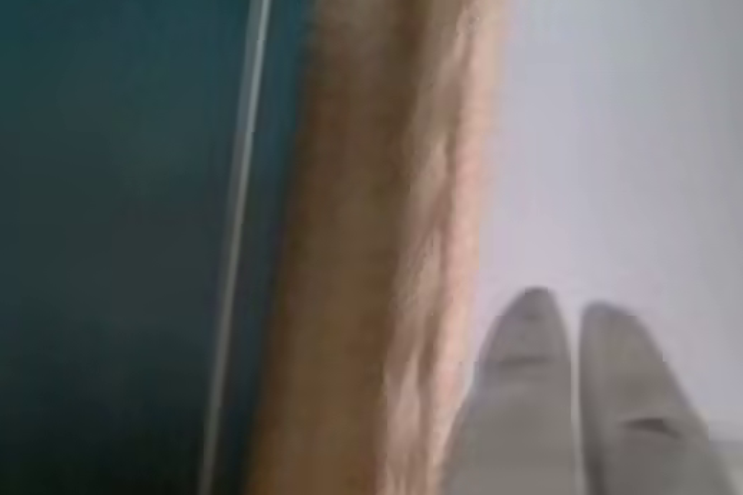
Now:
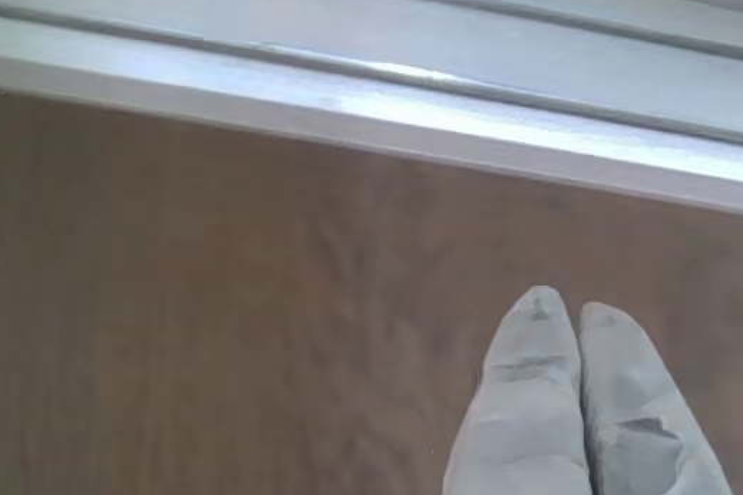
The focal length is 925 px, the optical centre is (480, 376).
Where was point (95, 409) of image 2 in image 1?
out of view
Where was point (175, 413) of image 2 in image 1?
out of view
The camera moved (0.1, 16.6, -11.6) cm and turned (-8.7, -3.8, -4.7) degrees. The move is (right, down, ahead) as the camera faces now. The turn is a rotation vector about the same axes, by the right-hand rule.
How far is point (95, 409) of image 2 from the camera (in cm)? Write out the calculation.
Match in image 1: out of view, so can't triangulate
Depth by eye ~ 51.7 cm
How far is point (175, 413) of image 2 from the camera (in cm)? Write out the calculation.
Match in image 1: out of view, so can't triangulate
Depth by eye ~ 52.3 cm
